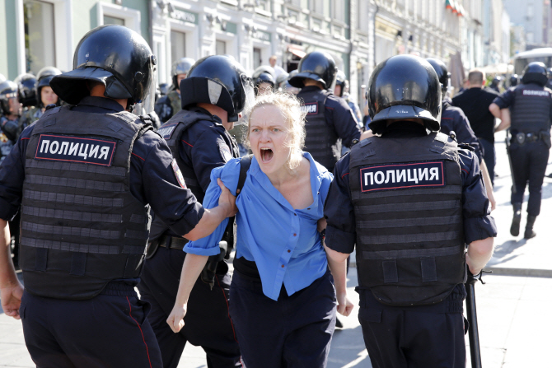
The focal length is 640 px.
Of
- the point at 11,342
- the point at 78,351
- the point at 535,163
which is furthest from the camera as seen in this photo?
the point at 535,163

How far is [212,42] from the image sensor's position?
17.3 meters

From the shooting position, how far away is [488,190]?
14.7ft

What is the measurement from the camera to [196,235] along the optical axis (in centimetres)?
262

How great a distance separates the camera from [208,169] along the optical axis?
10.5ft

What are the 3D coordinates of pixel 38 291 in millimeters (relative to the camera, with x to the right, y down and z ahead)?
(-887, 403, 2385)

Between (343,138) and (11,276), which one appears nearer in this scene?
(11,276)

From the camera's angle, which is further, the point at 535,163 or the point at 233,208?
the point at 535,163

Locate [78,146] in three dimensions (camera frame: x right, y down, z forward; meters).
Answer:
(-0.74, -0.14, 2.39)

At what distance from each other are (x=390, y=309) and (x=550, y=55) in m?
34.2

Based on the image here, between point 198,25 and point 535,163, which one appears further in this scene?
point 198,25

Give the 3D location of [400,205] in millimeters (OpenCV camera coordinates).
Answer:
(493, 85, 2525)

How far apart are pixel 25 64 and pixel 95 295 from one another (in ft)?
33.7

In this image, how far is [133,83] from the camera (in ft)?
8.71

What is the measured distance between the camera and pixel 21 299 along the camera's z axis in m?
2.56

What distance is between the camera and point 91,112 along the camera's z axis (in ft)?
8.25

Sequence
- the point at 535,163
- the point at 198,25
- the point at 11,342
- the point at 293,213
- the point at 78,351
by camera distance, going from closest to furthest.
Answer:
1. the point at 78,351
2. the point at 293,213
3. the point at 11,342
4. the point at 535,163
5. the point at 198,25

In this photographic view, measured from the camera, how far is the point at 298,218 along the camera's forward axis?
277cm

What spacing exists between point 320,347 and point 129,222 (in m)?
0.97

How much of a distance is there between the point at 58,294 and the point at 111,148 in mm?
573

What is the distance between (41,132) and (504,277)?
5.22 m

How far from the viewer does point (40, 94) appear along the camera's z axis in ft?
23.8

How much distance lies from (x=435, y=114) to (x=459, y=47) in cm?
5546
